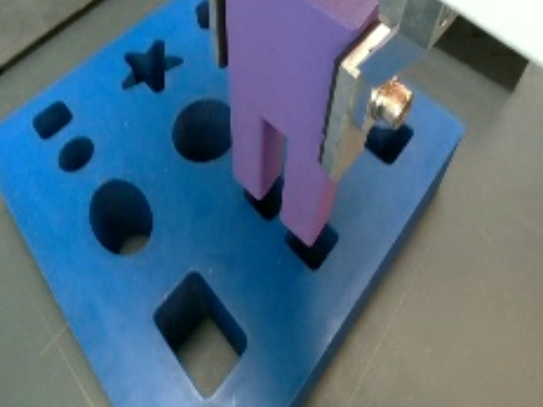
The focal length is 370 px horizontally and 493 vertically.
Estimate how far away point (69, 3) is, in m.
0.38
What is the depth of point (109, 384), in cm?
16.7
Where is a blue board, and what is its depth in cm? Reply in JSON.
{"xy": [92, 165], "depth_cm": 22.8}
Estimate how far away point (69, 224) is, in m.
0.21
